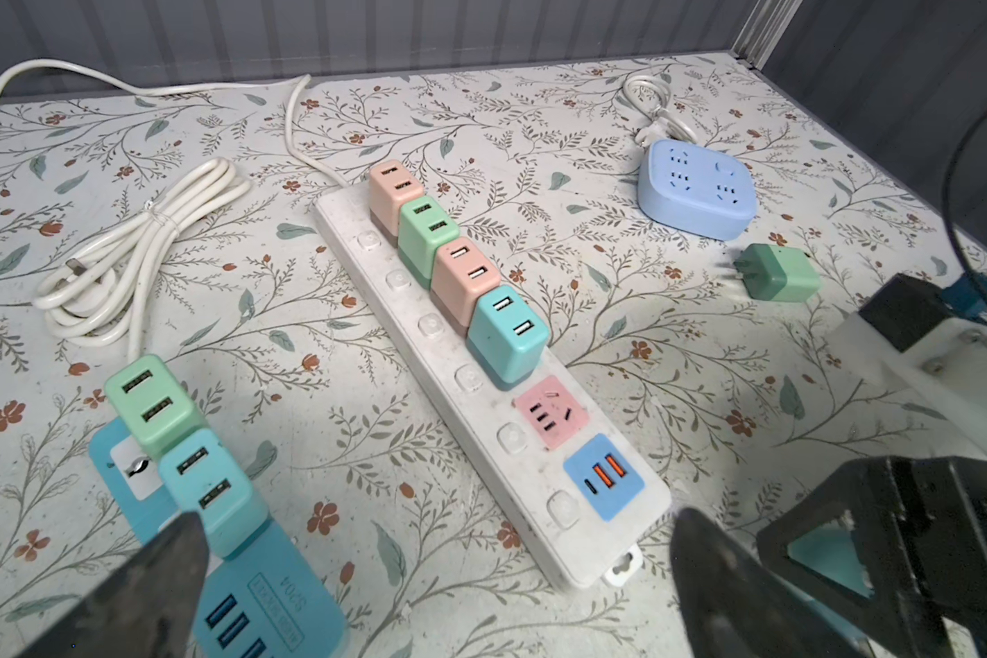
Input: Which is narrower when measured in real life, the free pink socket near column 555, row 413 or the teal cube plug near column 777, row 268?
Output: the free pink socket
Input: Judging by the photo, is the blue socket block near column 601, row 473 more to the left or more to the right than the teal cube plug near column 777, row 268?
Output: left
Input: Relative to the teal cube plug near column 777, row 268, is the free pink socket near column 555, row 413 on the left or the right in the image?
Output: left
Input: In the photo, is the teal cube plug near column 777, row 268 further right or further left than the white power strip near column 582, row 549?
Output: right
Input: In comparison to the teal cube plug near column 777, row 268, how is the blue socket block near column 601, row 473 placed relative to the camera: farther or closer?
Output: closer
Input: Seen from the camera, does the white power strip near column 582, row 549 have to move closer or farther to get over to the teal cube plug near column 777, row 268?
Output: farther
